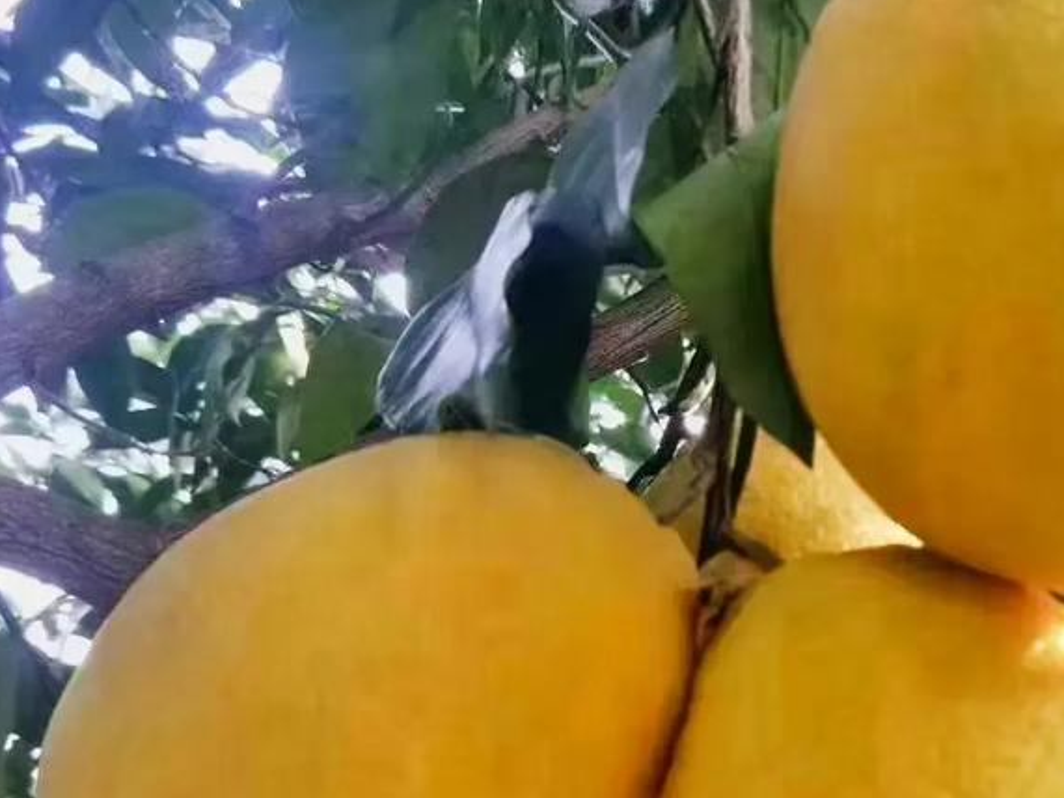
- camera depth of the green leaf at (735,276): 293 millimeters
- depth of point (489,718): 284 millimeters
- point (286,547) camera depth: 291 millimeters
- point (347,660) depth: 282 millimeters
